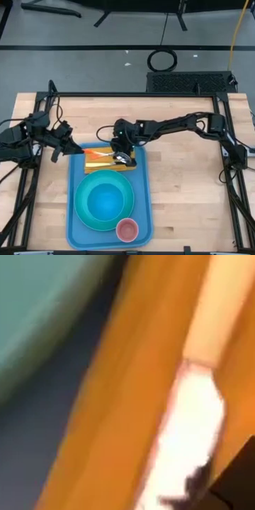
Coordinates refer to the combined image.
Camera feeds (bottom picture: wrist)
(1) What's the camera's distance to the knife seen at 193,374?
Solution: 12.8 centimetres.
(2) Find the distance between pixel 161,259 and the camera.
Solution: 14.6 centimetres.
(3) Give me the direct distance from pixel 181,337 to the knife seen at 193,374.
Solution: 1.3 centimetres.
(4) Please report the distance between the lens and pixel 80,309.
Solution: 14.6 centimetres.
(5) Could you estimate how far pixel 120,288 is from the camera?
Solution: 15.2 centimetres.
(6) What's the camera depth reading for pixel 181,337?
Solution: 13.4 centimetres.
